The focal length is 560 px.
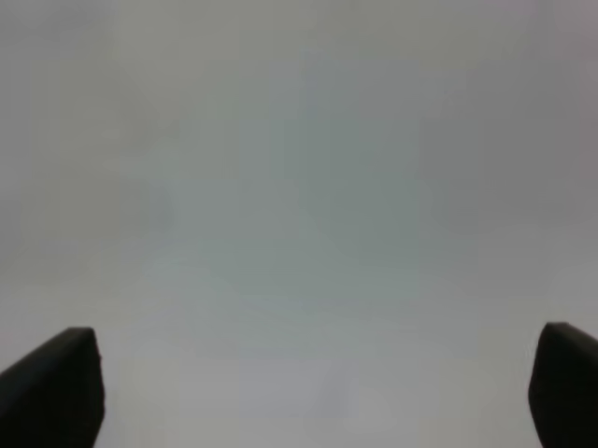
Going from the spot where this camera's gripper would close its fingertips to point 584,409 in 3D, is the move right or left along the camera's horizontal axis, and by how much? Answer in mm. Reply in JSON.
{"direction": "right", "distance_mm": 41}

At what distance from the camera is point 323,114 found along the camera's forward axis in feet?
0.85

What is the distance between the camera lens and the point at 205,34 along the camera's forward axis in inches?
10.07

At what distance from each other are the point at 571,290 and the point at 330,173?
12.4cm

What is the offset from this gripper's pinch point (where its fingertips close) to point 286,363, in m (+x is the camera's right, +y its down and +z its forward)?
(-0.012, 0.033, 0.141)

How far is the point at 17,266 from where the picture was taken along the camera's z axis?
0.856 feet

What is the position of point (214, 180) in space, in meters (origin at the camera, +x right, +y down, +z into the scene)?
(-0.041, -0.022, 0.261)

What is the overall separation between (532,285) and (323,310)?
9.7cm

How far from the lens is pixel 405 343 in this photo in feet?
0.87

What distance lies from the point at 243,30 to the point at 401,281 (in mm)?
135

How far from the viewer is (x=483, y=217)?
26.2 cm

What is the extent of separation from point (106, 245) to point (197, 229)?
0.04 metres

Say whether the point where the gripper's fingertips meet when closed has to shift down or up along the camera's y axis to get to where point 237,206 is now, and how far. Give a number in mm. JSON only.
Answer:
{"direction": "up", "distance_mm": 40}

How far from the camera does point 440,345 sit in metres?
0.27

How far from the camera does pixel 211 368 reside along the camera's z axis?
264 mm

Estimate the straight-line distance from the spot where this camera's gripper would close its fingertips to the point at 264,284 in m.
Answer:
0.14

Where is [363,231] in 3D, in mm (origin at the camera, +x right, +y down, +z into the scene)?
(28, 2, 262)

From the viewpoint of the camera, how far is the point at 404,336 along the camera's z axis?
0.869 ft

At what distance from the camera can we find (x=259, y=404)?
0.27m

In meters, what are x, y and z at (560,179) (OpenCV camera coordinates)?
(0.116, -0.022, 0.260)

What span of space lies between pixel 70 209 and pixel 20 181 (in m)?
0.03

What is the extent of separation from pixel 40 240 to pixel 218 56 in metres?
0.12
